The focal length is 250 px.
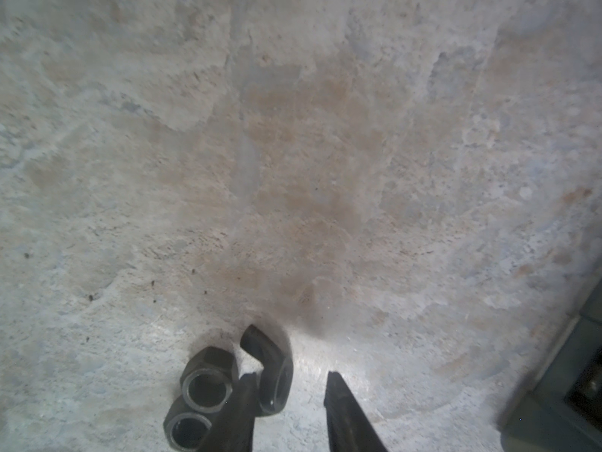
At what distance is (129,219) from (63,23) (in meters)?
0.061

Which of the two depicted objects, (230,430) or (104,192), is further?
(104,192)

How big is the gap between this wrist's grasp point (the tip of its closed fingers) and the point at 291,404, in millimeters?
30

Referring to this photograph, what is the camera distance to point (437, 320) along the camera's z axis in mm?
112

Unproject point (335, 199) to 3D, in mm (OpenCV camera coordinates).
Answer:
(13, -9, 99)

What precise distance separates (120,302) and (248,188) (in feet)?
0.221

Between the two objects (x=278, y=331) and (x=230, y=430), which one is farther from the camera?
(x=278, y=331)

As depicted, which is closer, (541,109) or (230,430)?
(230,430)

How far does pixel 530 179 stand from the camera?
10.5cm

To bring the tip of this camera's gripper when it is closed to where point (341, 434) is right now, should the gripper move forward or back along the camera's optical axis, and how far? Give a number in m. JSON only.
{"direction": "back", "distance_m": 0.021}

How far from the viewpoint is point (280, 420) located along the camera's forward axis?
0.113 metres

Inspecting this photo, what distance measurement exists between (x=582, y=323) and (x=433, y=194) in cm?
8.8

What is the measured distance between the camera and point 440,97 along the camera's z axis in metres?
0.097

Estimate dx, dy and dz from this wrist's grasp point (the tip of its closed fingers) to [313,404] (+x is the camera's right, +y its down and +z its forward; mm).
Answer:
(10, 21, 22)

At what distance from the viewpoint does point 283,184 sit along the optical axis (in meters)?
0.096

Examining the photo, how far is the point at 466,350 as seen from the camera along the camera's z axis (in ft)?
0.380

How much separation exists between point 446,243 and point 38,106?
15.7 cm

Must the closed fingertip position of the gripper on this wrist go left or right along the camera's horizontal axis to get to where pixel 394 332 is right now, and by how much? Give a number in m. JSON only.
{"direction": "right", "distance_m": 0.045}

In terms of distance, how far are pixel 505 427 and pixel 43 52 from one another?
0.238 m

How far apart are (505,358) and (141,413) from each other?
0.169 m

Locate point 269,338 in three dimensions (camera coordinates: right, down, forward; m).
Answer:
(-0.014, 0.045, 0.106)

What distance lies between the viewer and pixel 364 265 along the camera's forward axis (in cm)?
10.4

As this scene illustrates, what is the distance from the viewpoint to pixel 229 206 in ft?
0.314

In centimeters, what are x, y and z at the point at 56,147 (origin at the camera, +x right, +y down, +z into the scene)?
(-8.6, -2.6, 8.7)

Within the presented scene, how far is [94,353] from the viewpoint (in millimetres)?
100
